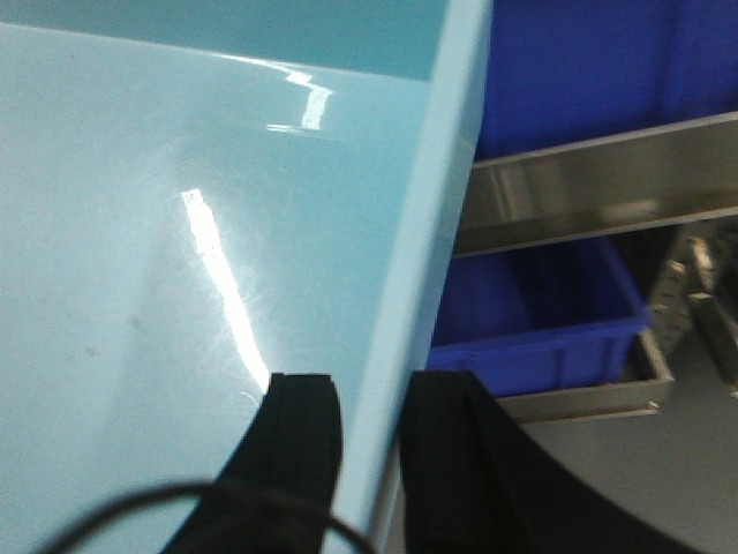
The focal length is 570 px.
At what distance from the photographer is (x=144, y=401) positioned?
8.38 inches

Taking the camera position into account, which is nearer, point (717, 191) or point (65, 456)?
point (65, 456)

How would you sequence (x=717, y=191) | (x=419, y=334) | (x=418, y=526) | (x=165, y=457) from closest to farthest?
(x=418, y=526), (x=419, y=334), (x=165, y=457), (x=717, y=191)

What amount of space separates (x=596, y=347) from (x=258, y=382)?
2.396 ft

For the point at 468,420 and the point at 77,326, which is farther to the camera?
the point at 77,326

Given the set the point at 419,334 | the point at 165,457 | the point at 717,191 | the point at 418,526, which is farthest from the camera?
the point at 717,191

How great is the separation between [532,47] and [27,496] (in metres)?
0.396

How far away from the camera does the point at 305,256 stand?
0.705 ft

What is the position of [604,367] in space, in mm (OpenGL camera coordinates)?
(369, -172, -897)

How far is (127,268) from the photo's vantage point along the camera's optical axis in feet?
0.723

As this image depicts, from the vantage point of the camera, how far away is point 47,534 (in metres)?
0.221

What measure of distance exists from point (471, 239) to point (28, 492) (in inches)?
16.23

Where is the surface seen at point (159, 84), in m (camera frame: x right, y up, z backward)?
(-0.082, 0.068, -0.225)

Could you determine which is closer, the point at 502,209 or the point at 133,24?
the point at 133,24

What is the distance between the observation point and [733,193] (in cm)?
46.6

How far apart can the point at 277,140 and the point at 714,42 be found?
34.9 centimetres

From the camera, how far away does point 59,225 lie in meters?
0.218

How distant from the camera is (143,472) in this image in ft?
0.708

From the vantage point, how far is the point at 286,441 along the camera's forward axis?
0.290 feet

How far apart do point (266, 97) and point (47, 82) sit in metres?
0.085

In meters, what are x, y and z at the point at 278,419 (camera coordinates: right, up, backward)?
(-0.015, -0.026, -0.093)

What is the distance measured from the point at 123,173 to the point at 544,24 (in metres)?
0.308

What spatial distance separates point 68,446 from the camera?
8.57 inches
